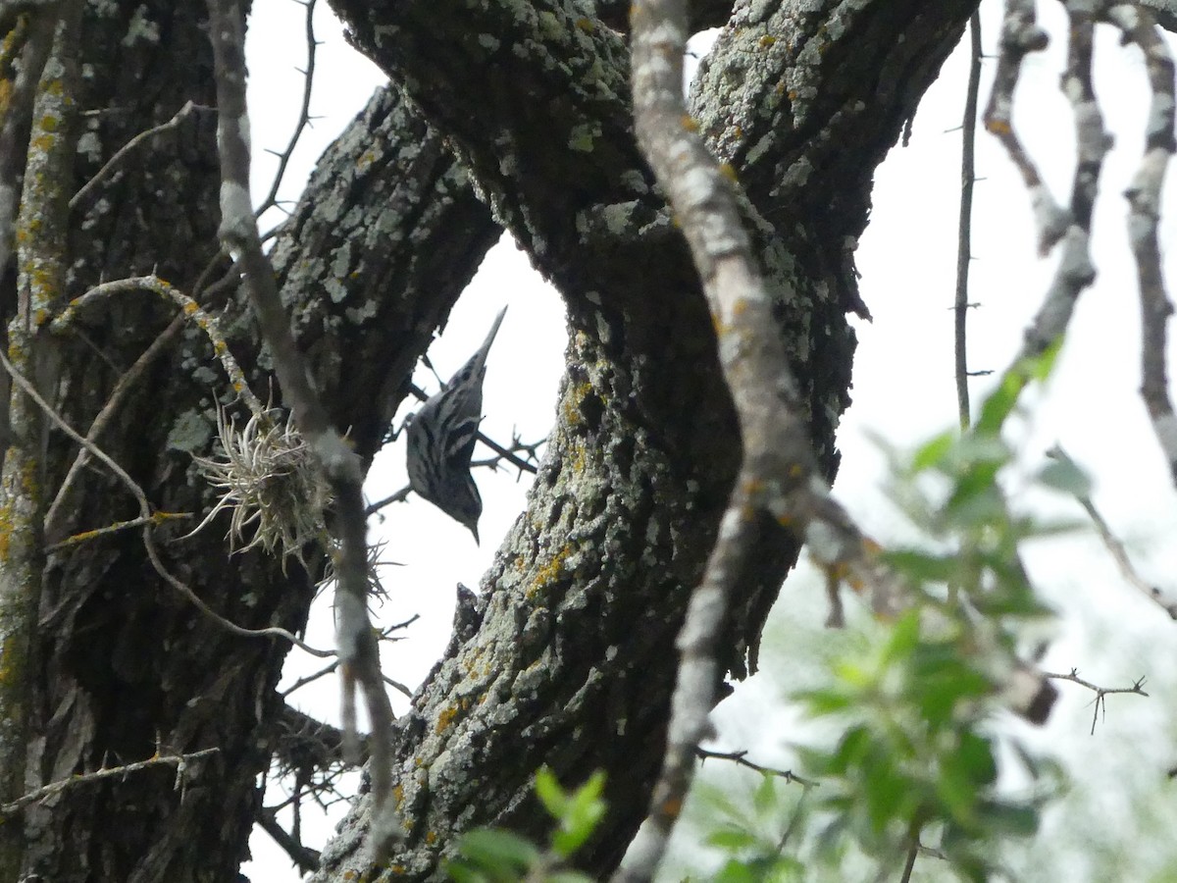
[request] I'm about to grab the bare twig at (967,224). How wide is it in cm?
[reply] 0.7 cm.
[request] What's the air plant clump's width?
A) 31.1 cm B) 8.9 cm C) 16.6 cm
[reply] B
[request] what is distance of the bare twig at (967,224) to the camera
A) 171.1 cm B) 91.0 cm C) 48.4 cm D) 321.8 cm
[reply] B
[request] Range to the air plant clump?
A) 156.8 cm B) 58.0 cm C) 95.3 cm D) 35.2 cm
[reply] C
